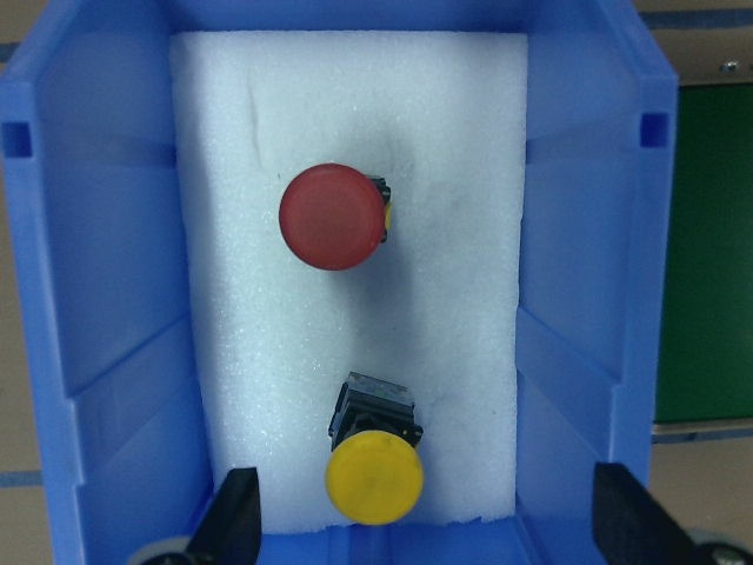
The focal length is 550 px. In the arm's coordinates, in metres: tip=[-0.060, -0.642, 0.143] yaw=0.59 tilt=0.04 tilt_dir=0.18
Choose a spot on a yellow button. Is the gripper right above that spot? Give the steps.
Yellow button: pixel (374, 471)
Going straight down, the gripper lands at: (396, 365)
Error right in the image ≈ -0.013 m
Error up in the image ≈ -0.020 m
Image right, in the arm's axes = (cos(yaw), sin(yaw)) = (cos(0.59), sin(0.59)) = (0.831, 0.556)
Image up, in the arm's axes = (-sin(yaw), cos(yaw)) = (-0.556, 0.831)
Move = error right * image right + error up * image up = -0.013 * (0.831, 0.556) + (-0.020) * (-0.556, 0.831) = (0.000, -0.024) m
Goal = tip + move = (-0.060, -0.642) + (0.000, -0.024) = (-0.060, -0.666) m
Distance to move = sqrt(0.000^2 + (-0.024)^2) = 0.024 m
Lined up (within 0.02 m)? 0.024 >= 0.02, so no
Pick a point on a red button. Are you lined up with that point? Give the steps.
Red button: pixel (331, 206)
Going straight down, the gripper lands at: (396, 365)
Error right in the image ≈ -0.027 m
Error up in the image ≈ 0.080 m
Image right, in the arm's axes = (cos(yaw), sin(yaw)) = (cos(0.59), sin(0.59)) = (0.831, 0.556)
Image up, in the arm's axes = (-sin(yaw), cos(yaw)) = (-0.556, 0.831)
Move = error right * image right + error up * image up = -0.027 * (0.831, 0.556) + 0.080 * (-0.556, 0.831) = (-0.067, 0.051) m
Goal = tip + move = (-0.060, -0.642) + (-0.067, 0.051) = (-0.127, -0.591) m
Distance to move = sqrt((-0.067)^2 + 0.051^2) = 0.084 m
Lined up (within 0.02 m)? 0.084 >= 0.02, so no
